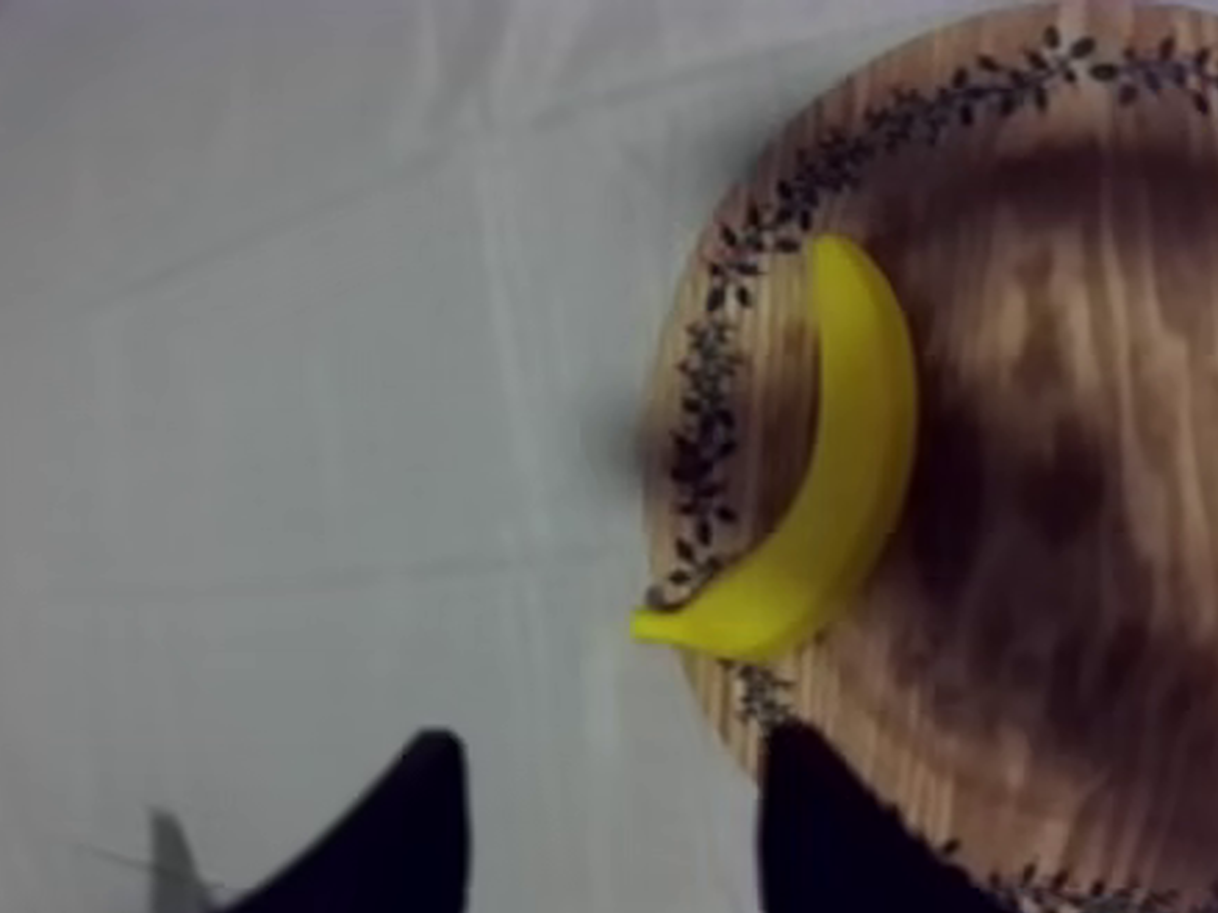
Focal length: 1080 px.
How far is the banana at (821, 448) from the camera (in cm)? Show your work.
Physical size ≈ 12.4 cm
Edge pixels: (724, 655), (892, 299)
Apparent size = √((892 - 724)² + (655 - 299)²) = 394 px
Depth = focal length × physical size / apparent size = 1080 × 12.4 / 394 = 34.0 cm
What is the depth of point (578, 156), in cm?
37.9
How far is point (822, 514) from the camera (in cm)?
32.1
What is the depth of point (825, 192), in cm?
33.3
